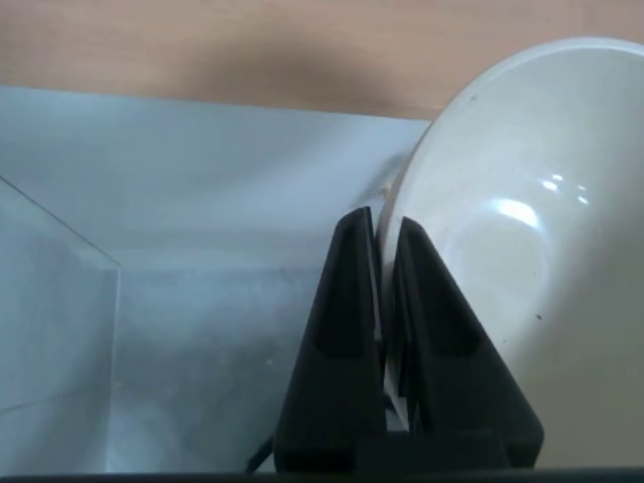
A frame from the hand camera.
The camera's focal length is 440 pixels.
From the camera, how far is the point at 607,121? No need to be exact.
Looks like 14 cm.
If you stretched a string from the point at 180,277 straight to the point at 69,413, how long would it be? No need to be exact.
I get 31 cm.
Tell me how far into the scene the point at 521,136 sits, measured from the camera. No need to be exact.
Estimated at 15 cm.
As seen in the photo, which lies farther from the camera: the point at 474,145 or the point at 180,277?
The point at 180,277 is more distant.
